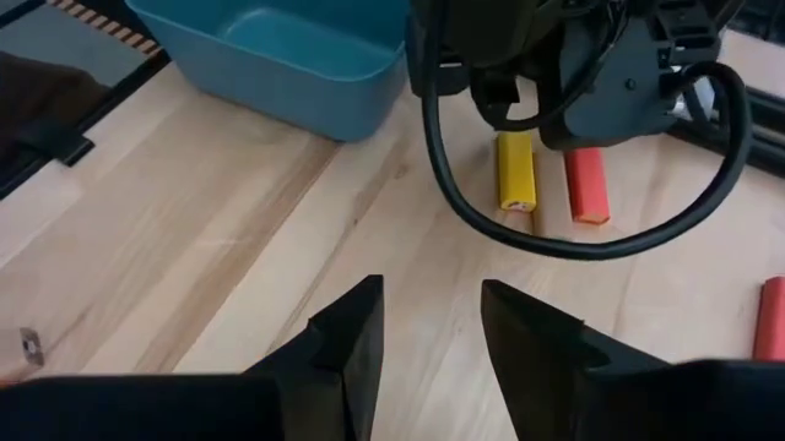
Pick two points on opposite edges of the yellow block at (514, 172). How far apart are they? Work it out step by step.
Real size ≈ 2.6 cm
Edges: (498, 173), (532, 171)
Apparent size = sqrt((532 - 498)^2 + (173 - 171)^2) = 34 px
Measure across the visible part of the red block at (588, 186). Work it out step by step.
Real size ≈ 2.7 cm
Edges: (569, 189), (605, 184)
Apparent size = sqrt((605 - 569)^2 + (189 - 184)^2) = 36 px
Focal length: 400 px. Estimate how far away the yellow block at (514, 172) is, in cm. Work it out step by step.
Distance = focal length * real size / apparent size = 400 * 2.6 / 34 = 30.6 cm
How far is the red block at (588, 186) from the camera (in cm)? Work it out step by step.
Distance = focal length * real size / apparent size = 400 * 2.7 / 36 = 30.0 cm
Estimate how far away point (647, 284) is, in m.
0.28
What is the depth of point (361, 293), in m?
0.09
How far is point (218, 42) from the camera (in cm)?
26.8
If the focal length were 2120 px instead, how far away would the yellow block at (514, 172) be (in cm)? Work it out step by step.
Distance = focal length * real size / apparent size = 2120 * 2.6 / 34 = 162.1 cm
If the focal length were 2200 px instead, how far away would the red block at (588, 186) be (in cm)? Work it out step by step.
Distance = focal length * real size / apparent size = 2200 * 2.7 / 36 = 165.0 cm
